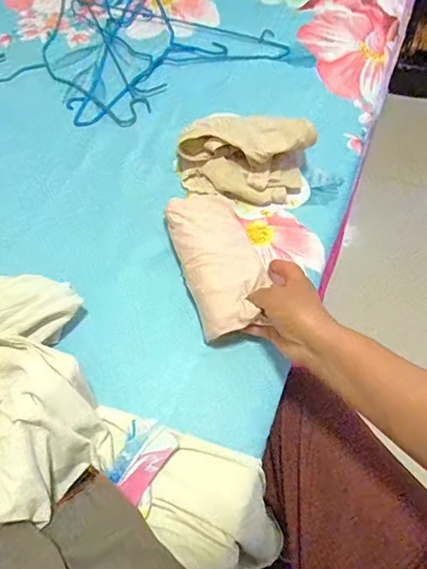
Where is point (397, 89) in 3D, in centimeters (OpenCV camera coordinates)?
(59.2, -62.8, 147.3)

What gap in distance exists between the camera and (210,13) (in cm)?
81.7

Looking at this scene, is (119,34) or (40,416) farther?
(119,34)

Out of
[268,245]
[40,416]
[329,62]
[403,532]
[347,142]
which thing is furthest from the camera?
[329,62]

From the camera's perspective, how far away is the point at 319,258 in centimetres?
56.0

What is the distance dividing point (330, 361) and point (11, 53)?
2.355 feet

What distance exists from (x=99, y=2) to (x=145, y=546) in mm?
872

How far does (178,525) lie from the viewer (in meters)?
0.405

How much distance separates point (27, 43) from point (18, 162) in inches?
10.72

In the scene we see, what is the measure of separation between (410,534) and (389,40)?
30.28 inches

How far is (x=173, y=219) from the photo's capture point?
530mm

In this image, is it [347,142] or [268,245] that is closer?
[268,245]

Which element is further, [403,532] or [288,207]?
[288,207]

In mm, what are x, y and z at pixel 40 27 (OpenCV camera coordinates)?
(-299, -445, 795)

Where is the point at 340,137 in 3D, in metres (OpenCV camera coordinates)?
(0.182, -0.211, 0.656)

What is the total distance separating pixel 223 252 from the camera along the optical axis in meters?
0.509

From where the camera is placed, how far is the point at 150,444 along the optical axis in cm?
42.0

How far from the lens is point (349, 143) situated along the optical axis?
655 millimetres

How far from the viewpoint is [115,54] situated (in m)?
0.751

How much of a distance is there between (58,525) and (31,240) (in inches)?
13.40

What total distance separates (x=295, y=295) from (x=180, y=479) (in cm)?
20.4

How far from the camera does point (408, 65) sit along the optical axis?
55.50 inches

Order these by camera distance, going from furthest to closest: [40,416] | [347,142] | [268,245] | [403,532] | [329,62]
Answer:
[329,62] > [347,142] > [268,245] > [403,532] > [40,416]
